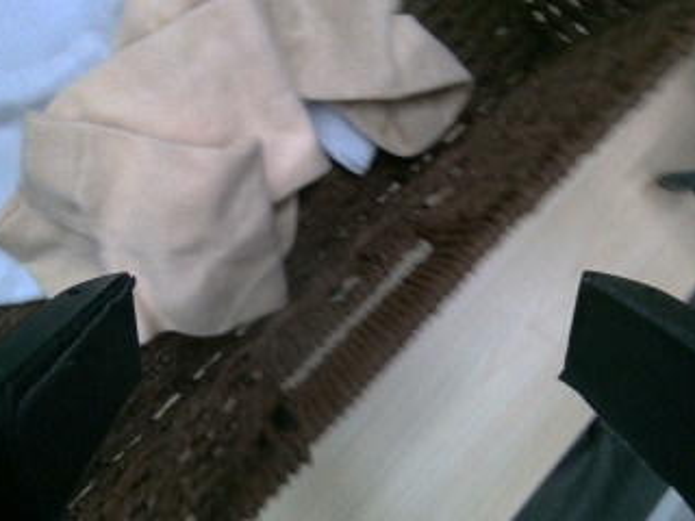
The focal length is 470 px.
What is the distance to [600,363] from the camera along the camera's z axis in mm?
88

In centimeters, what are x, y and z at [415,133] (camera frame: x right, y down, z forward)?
(3.2, -6.1, 23.0)

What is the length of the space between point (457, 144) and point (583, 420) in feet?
0.607

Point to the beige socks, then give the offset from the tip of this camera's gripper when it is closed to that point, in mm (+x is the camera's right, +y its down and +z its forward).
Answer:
[192,163], offset (-58, -43, 59)

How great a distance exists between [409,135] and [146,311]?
14.4 cm

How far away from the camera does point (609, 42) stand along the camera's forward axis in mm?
207

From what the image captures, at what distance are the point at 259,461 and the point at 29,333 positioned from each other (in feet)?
0.272

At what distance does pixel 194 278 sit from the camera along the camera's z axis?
17.6cm

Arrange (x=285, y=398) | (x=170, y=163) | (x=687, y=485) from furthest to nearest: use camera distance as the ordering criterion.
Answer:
(x=170, y=163), (x=285, y=398), (x=687, y=485)

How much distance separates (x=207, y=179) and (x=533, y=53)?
19.9 cm

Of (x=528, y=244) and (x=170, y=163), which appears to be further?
(x=528, y=244)

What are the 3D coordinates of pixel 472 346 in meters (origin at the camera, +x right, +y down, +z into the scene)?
(0.068, 0.047, 0.267)

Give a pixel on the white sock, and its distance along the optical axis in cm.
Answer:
(20,66), 17.4 cm

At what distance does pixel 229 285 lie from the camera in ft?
0.616

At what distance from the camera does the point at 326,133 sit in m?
0.222

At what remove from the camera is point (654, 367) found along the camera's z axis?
0.077 meters

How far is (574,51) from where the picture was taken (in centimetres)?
23.1

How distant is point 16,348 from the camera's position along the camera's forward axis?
0.060 meters

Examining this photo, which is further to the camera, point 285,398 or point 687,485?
point 285,398
